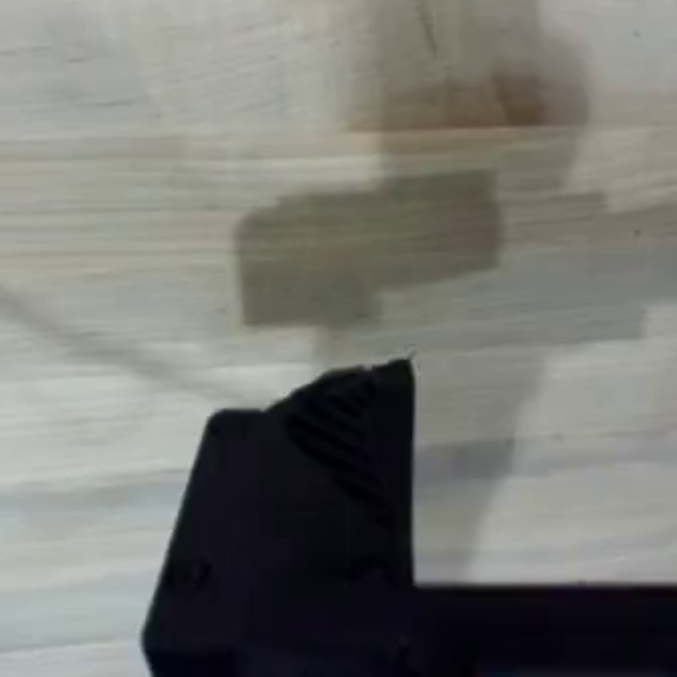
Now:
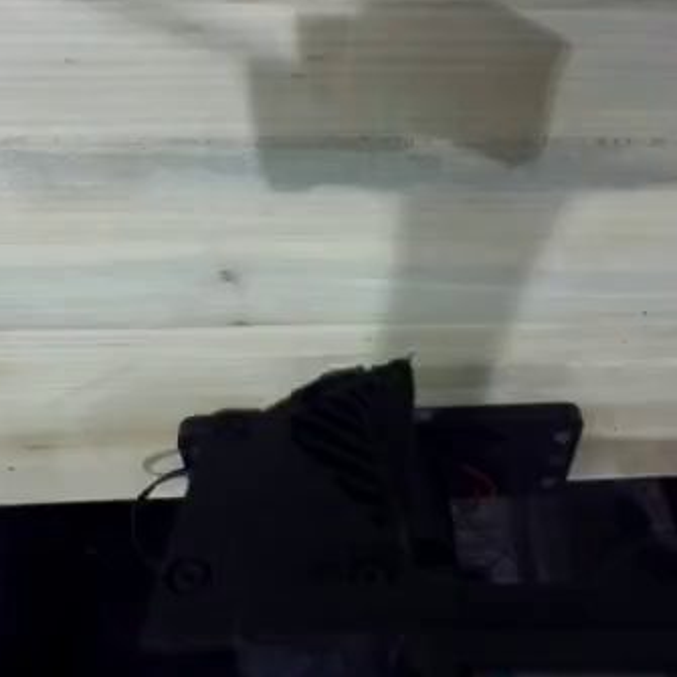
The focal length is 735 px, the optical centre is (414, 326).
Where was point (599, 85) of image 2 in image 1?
[499, 400]
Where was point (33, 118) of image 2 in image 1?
[46, 464]
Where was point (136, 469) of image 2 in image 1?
out of view
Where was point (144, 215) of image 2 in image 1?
[132, 534]
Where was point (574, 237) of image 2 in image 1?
[503, 519]
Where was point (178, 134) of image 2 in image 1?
[165, 466]
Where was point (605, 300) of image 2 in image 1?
[541, 572]
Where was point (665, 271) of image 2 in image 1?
[587, 541]
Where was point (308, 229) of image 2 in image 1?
hidden
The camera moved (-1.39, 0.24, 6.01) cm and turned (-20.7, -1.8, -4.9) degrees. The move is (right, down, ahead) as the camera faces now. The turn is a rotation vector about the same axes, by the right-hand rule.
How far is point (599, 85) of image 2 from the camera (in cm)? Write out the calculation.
Match in image 1: (499, 400)
Lens distortion: small
With the camera's turn undone = (499, 400) rotated by (20.7, 1.8, 4.9) degrees = (530, 138)
Shift in x = 530 - 599 = -69 px
Pixels from centre = 530 - 414 = 116 px
Depth = (focal length · move right - pixels from centre · move ahead) / shift = (735 · (-1.39) - 116 · 6.01) / (-69) = (-1021.65 - 697.16) / (-69) = -1718.81 / (-69) = 24.9 cm
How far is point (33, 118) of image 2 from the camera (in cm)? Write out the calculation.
Match in image 1: (46, 464)
Lens distortion: small
With the camera's turn undone = (46, 464) rotated by (20.7, 1.8, 4.9) degrees = (74, 165)
Shift in y = 165 - 118 = 47 px
Pixels from centre = 165 - 326 = -161 px
Depth = (focal length · move down - pixels from centre · move ahead) / shift = (735 · 0.24 - (-161) · 6.01) / 47 = (176.4 - (-967.61)) / 47 = 1144.01 / 47 = 24.3 cm
